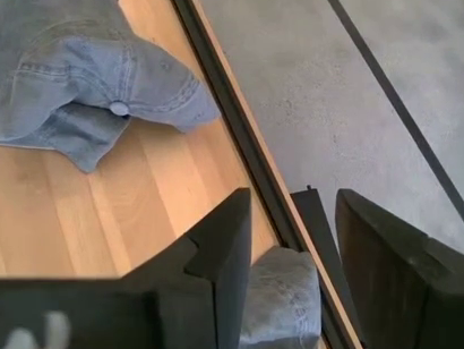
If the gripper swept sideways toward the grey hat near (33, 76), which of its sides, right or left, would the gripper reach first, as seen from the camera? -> right
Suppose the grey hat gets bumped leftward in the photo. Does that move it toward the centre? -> no
